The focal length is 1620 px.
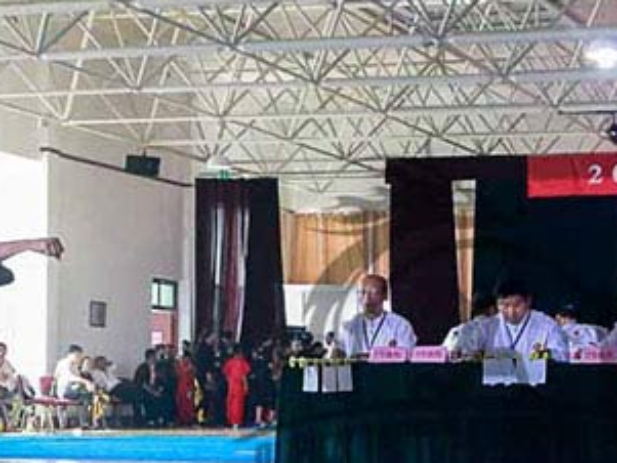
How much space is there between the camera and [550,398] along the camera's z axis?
8.33 m

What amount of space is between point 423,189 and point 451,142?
5106 mm

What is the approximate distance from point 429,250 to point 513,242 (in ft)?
6.81

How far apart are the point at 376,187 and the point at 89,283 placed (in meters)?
7.52

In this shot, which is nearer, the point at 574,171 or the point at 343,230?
the point at 574,171

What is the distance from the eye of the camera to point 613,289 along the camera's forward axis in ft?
59.0

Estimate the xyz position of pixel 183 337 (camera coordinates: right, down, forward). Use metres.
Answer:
(-1.96, 1.67, 25.85)

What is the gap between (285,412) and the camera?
8.94 metres

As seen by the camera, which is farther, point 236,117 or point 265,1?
point 236,117

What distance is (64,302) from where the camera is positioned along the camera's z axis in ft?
72.8

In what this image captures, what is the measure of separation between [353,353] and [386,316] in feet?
1.13

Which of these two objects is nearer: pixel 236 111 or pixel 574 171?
pixel 574 171

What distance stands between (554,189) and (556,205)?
267cm

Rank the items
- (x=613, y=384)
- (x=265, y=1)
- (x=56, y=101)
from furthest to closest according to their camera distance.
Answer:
(x=56, y=101), (x=265, y=1), (x=613, y=384)

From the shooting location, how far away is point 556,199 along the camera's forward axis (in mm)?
18160

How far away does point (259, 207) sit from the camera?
23761 millimetres

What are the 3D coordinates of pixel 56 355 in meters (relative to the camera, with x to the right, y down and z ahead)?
(-3.32, 1.65, 21.87)

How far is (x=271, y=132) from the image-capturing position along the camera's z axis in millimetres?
24570

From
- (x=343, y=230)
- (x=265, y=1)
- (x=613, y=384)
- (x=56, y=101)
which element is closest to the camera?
(x=613, y=384)

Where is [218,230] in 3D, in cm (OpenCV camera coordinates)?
(-131, -1, 2410)

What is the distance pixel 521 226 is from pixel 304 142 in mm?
7462

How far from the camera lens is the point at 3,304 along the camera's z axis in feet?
71.3

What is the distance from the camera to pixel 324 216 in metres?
28.6
